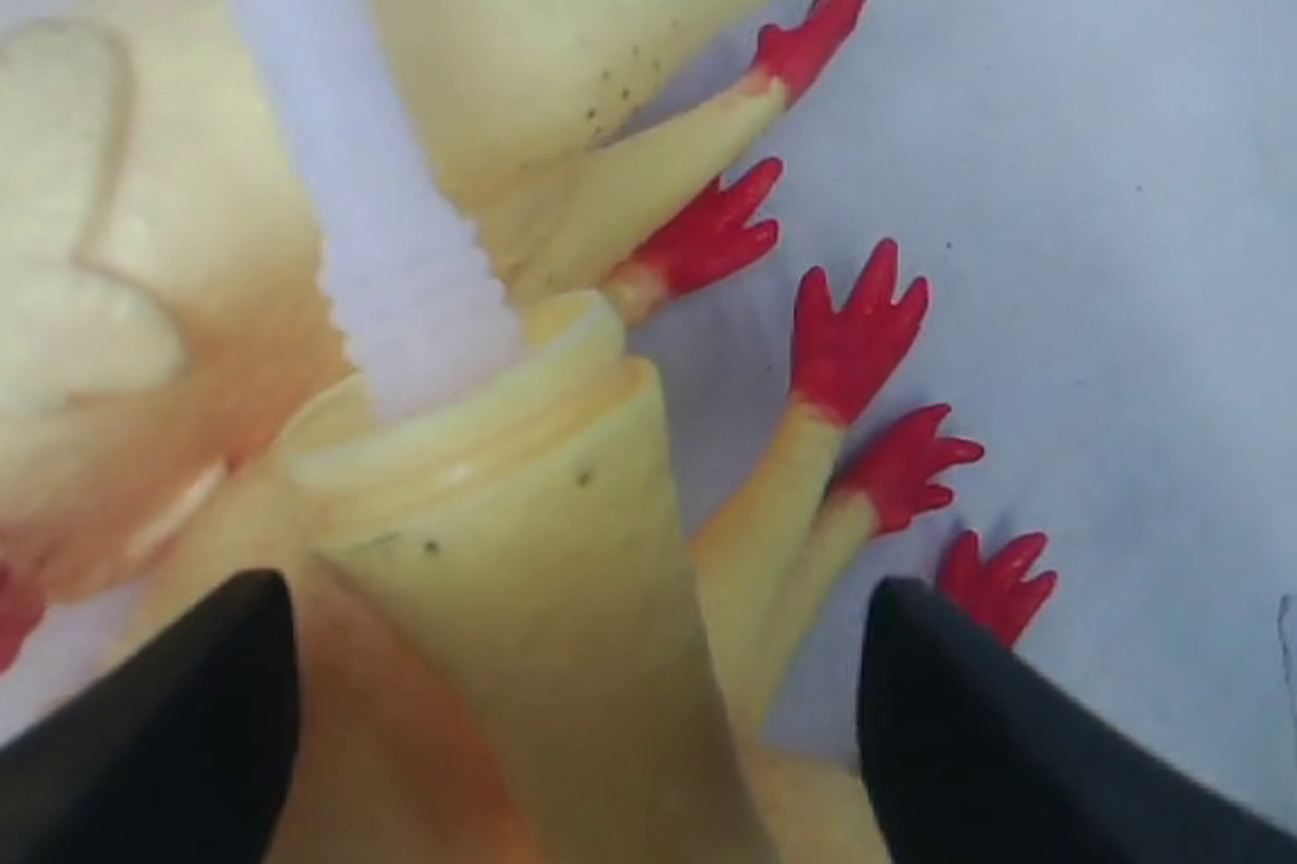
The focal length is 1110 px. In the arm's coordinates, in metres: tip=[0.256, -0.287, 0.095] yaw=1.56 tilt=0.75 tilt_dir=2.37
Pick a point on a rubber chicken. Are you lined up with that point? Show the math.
Rubber chicken: pixel (107, 393)
Spot straight below the gripper: (586, 651)
Error right in the picture: about -0.045 m
Error up in the picture: about 0.028 m
Picture right, in the arm's axes = (cos(yaw), sin(yaw)) = (cos(1.56), sin(1.56)) = (0.011, 1.000)
Picture up, in the arm's axes = (-sin(yaw), cos(yaw)) = (-1.000, 0.011)
Move = error right * picture right + error up * picture up = -0.045 * (0.011, 1.000) + 0.028 * (-1.000, 0.011) = (-0.028, -0.045) m
New position = tip + move = (0.256, -0.287) + (-0.028, -0.045) = (0.228, -0.332) m
Length of the move = sqrt((-0.028)^2 + (-0.045)^2) = 0.053 m
Lined up (within 0.02 m)? 0.053 >= 0.02, so no
